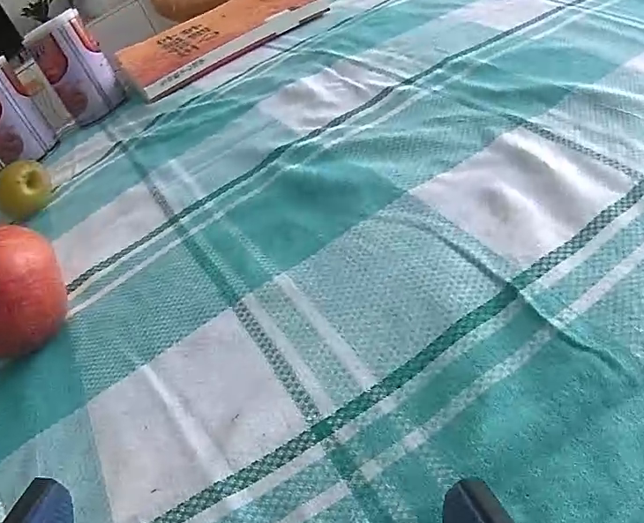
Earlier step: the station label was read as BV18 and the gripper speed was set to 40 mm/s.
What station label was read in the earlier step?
The station label was read as BV18.
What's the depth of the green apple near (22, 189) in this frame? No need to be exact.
15 inches.
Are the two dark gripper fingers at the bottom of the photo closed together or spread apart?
The two gripper fingers are spread apart.
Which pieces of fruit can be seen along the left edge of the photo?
A red apple and a small yellow-green fruit
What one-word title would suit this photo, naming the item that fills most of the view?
Tablecloth
